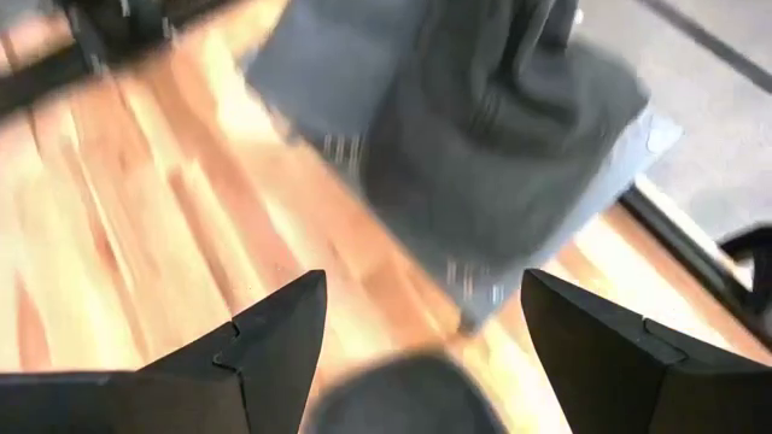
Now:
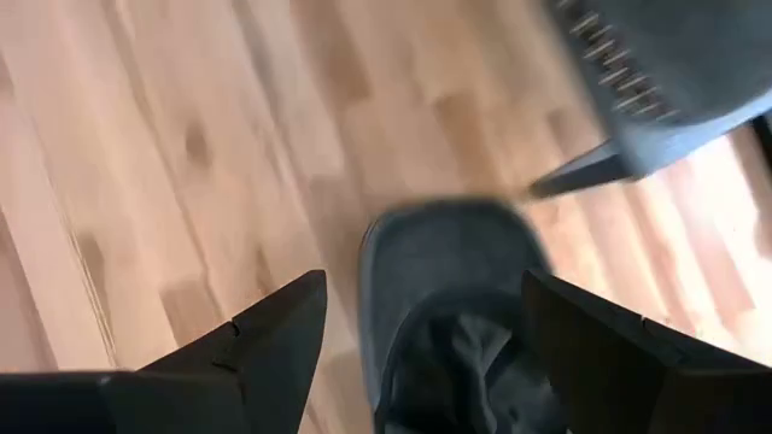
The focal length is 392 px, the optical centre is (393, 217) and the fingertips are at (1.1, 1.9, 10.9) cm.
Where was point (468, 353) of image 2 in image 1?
out of view
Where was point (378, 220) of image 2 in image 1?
[326, 397]
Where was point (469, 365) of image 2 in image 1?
out of view
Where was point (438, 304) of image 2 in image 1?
out of view
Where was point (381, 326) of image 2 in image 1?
out of view
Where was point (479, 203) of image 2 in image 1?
[416, 357]
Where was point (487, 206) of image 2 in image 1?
[424, 359]
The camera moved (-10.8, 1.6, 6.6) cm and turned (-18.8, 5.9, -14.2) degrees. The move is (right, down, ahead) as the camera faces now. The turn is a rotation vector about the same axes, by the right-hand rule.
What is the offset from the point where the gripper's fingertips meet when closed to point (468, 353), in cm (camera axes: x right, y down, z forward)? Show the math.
In image 1: out of view, so can't triangulate
Estimated depth ≈ 29.8 cm
Right of the camera = (x - centre x) × depth / focal length = (468 - 393) × 29.8 / 392 = 5.7 cm
Down from the camera = (y - centre y) × depth / focal length = (353 - 217) × 29.8 / 392 = 10.3 cm
Offset = (right, down, depth) - fingertips = (5.7, 10.3, 29.8) - (1.1, 1.9, 10.9) = (4.6, 8.4, 18.9) cm
Between the fingers? no
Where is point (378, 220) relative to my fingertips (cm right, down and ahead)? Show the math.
In image 1: (326, 397)
Lens distortion: small
Without the rotation = (326, 397) rotated by (18.8, -5.9, 14.2) degrees = (266, 236)
Parallax in x = 266 - 378 = -112 px
Pixels from centre = 266 - 393 = -127 px
Depth = (focal length × move right - pixels from centre × move ahead) / parallax = (392 × (-10.8) - (-127) × 6.6) / (-112) = (-4233.6 - (-838.2)) / (-112) = -3395.4 / (-112) = 30.3 cm
Right of the camera = (x - centre x) × depth / focal length = (378 - 393) × 30.3 / 392 = -1.2 cm
Down from the camera = (y - centre y) × depth / focal length = (220 - 217) × 30.3 / 392 = 0.2 cm
Offset = (right, down, depth) - fingertips = (-1.2, 0.2, 30.3) - (1.1, 1.9, 10.9) = (-2.3, -1.7, 19.4) cm
Between the fingers? no
